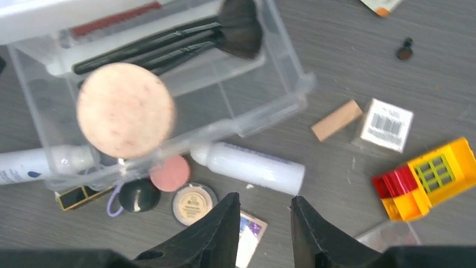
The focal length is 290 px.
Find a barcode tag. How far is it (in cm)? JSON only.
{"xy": [388, 118], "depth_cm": 38.3}
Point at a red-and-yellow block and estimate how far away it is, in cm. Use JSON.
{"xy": [436, 176], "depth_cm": 41.9}
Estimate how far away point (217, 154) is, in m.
0.385
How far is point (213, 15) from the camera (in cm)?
28.8
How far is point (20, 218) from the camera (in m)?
0.420
